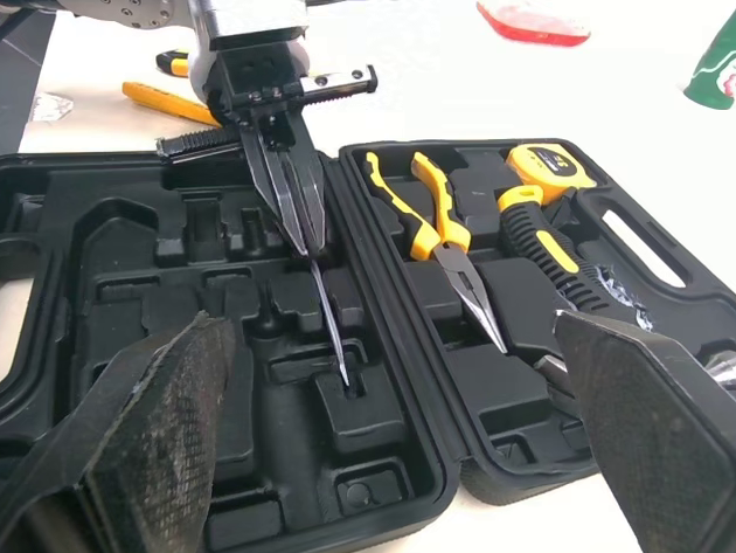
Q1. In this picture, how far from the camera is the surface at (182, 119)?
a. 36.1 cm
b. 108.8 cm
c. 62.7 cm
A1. a

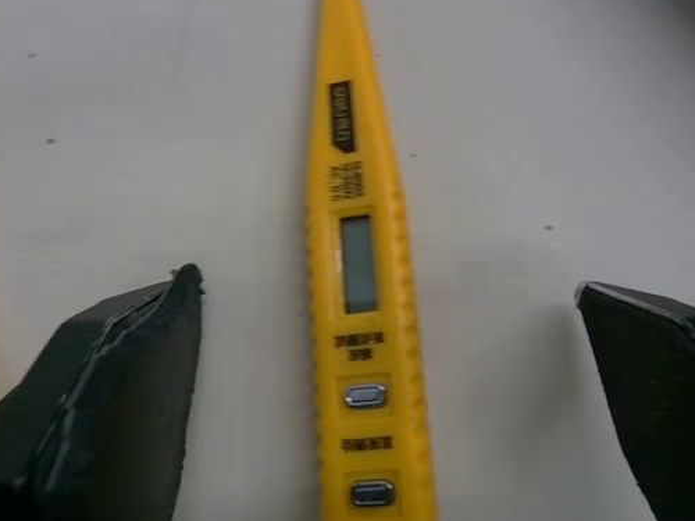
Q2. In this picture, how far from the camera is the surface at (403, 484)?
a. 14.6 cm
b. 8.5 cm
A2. b

